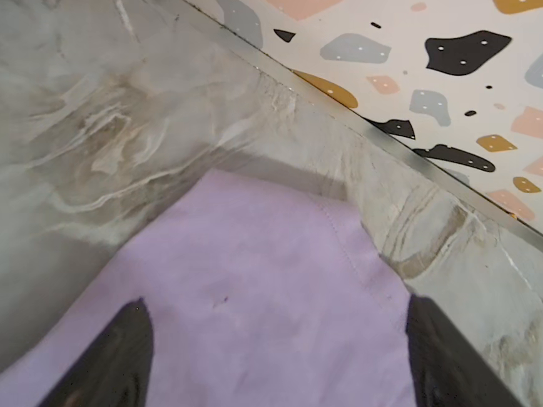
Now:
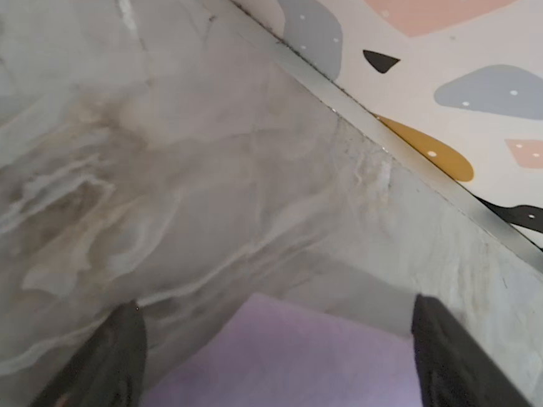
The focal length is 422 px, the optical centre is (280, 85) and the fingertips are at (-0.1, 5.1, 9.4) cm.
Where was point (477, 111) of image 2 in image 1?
[345, 61]
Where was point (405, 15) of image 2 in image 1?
[291, 8]
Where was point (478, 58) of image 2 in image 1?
[336, 30]
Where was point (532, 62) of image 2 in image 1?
[363, 30]
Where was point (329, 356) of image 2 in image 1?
[255, 197]
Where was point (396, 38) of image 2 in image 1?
[290, 21]
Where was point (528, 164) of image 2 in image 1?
[383, 91]
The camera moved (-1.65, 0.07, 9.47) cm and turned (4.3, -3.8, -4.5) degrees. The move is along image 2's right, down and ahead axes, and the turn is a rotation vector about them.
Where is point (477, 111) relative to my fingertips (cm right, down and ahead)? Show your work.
Same point in image 1: (345, 61)
Lens distortion: small
Without the rotation = (345, 61) rotated by (-4.3, 3.8, 4.5) degrees = (374, 99)
Shift in x = 374 - 477 = -103 px
Pixels from centre = 374 - 280 = 94 px
Depth = (focal length * move right - pixels from centre * move ahead) / shift = (422 * (-1.65) - 94 * 9.47) / (-103) = (-696.3 - 890.18) / (-103) = -1586.48 / (-103) = 15.4 cm
Right of the camera = (x - centre x) * depth / focal length = (477 - 280) * 15.4 / 422 = 7.2 cm
Down from the camera = (y - centre y) * depth / focal length = (111 - 85) * 15.4 / 422 = 0.9 cm
Offset = (right, down, depth) - fingertips = (7.2, 0.9, 15.4) - (-0.1, 5.1, 9.4) = (7.3, -4.2, 6.0) cm
Between the fingers? no
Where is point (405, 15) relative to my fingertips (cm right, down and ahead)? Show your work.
Same point in image 1: (291, 8)
Lens distortion: small
Without the rotation = (291, 8) rotated by (-4.3, 3.8, 4.5) degrees = (324, 42)
Shift in x = 324 - 405 = -81 px
Pixels from centre = 324 - 280 = 44 px
Depth = (focal length * move right - pixels from centre * move ahead) / shift = (422 * (-1.65) - 44 * 9.47) / (-81) = (-696.3 - 416.68) / (-81) = -1112.98 / (-81) = 13.7 cm
Right of the camera: about 4.1 cm
Down from the camera: about -2.1 cm
Offset = (right, down, depth) - fingertips = (4.1, -2.1, 13.7) - (-0.1, 5.1, 9.4) = (4.2, -7.2, 4.3) cm
Between the fingers? no
